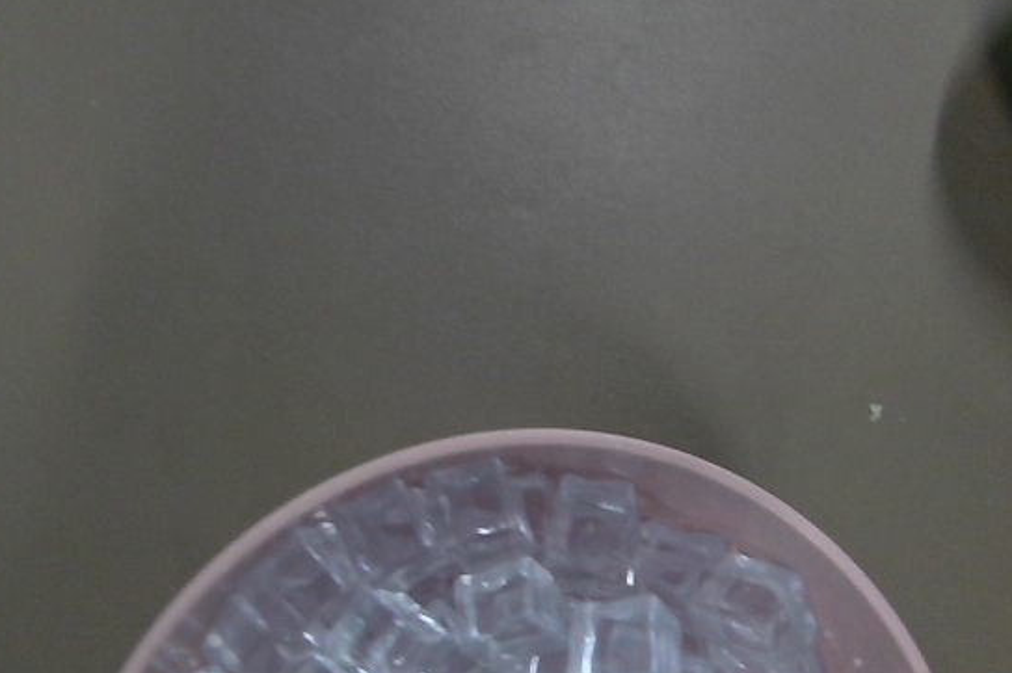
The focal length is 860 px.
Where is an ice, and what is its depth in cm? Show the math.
Pixel: (624, 644)
Edges: (570, 643), (680, 646)
Size in the image = sqrt((680 - 570)**2 + (646 - 643)**2) = 110 px
Actual size ~ 2.8 cm
Depth = focal length * actual size / size in the image = 860 * 2.8 / 110 = 21.9 cm
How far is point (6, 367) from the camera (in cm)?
27.0
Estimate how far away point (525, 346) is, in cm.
28.7
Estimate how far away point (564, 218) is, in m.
0.29
